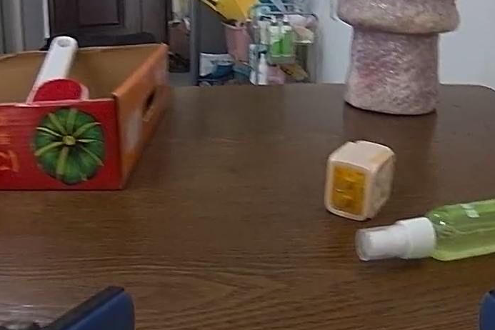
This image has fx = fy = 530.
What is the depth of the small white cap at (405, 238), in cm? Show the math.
True size ≈ 4.5 cm
Edge pixels: (355, 245), (435, 235)
Apparent size = √((435 - 355)² + (245 - 235)²) = 81 px
Distance = focal length · true size / apparent size = 530 · 4.5 / 81 = 29.4 cm
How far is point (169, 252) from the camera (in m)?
0.305
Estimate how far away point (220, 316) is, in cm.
25.2
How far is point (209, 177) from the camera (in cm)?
40.7
